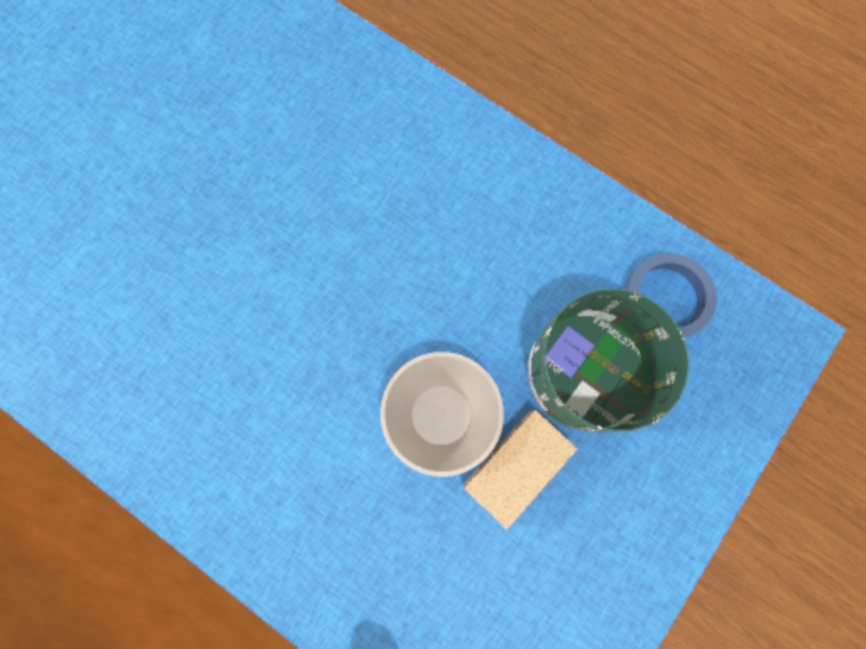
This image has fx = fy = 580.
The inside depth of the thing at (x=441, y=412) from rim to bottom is 5.5 cm.
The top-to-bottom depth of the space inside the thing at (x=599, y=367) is 10.8 cm.
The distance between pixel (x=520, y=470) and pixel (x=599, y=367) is 15.4 cm.
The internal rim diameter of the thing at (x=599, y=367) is 13.6 cm.
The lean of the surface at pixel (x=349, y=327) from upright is 90 deg.
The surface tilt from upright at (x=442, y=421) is 90 deg.
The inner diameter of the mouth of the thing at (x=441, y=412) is 11.8 cm.
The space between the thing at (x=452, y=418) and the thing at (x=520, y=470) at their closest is 1.4 cm.
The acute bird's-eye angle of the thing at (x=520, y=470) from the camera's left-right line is 47 deg.
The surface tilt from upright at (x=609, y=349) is 90 deg.
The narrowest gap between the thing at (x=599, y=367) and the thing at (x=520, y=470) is 1.0 cm.
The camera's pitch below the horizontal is 79 deg.
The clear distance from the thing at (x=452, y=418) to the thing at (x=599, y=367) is 4.1 cm.
